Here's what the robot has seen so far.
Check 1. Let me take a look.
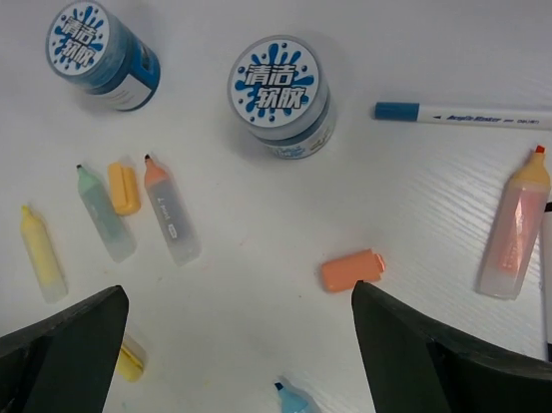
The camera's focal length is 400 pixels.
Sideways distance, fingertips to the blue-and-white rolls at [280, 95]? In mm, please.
24 mm to the right, approximately.
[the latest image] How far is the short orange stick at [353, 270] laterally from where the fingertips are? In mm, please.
About 76 mm to the right.
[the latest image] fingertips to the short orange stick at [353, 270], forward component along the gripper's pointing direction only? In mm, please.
83 mm in the pointing direction.
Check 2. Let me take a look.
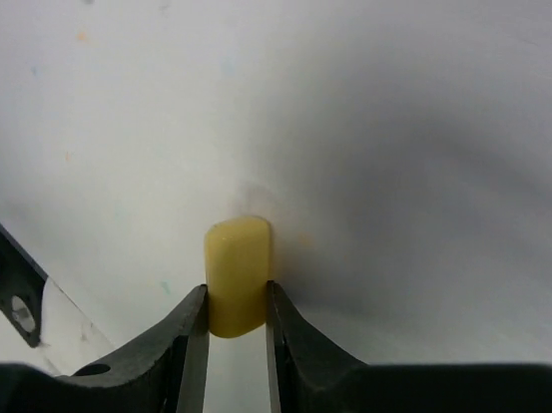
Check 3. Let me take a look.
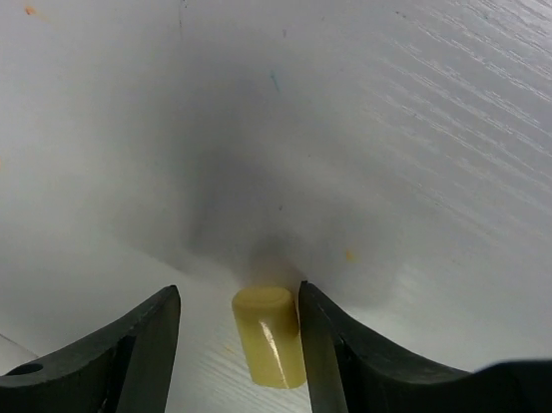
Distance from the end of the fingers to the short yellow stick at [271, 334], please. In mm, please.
19 mm, roughly.
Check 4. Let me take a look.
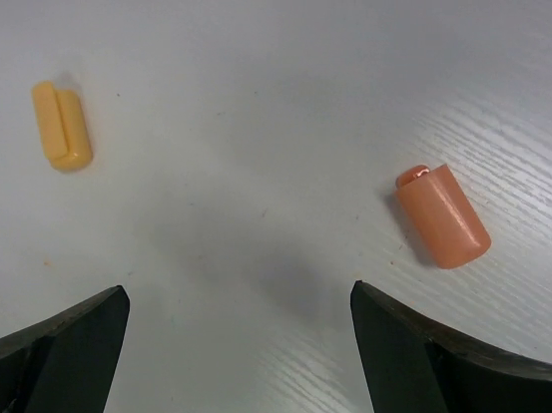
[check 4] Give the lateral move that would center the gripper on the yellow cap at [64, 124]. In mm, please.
Should be 92 mm to the left.
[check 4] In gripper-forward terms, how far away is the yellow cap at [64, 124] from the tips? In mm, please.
98 mm in the pointing direction.
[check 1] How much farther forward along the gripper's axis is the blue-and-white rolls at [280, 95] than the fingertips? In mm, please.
That'd be 149 mm.
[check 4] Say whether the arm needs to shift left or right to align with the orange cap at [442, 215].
From what I can see, right.
